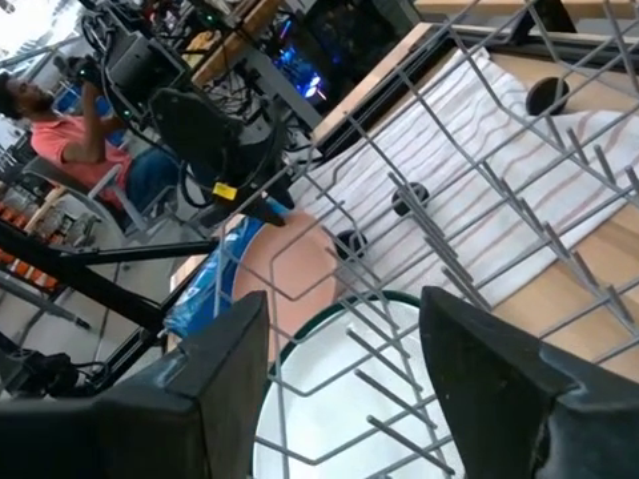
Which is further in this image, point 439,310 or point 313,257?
point 313,257

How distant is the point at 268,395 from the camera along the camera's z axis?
46.0cm

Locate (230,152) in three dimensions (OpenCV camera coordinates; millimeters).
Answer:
(-100, -99, 486)

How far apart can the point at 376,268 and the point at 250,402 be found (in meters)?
0.450

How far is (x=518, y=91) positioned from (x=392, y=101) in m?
0.251

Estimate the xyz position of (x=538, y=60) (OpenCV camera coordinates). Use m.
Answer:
(0.277, -0.227, 0.554)

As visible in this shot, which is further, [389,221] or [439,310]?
[389,221]

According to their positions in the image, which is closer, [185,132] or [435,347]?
[435,347]

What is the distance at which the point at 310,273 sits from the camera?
549 mm

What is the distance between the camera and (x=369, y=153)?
2.291 feet

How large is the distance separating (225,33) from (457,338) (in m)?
2.367

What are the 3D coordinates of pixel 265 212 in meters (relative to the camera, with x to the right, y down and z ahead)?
(-0.071, -0.036, 0.568)

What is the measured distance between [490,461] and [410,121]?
2.129 ft

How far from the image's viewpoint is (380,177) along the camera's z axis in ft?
2.089

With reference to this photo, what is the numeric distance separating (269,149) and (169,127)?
0.115 meters

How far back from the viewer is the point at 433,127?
2.042ft

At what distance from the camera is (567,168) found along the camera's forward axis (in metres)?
0.428

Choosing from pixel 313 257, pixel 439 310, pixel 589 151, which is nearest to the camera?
pixel 439 310

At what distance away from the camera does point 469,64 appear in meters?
0.648

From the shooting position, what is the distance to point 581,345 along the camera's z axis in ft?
1.072

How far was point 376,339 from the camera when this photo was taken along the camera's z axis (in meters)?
0.437

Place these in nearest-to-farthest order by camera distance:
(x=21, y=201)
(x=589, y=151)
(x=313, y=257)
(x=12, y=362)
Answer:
(x=589, y=151), (x=313, y=257), (x=12, y=362), (x=21, y=201)

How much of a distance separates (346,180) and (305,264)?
19.7 centimetres
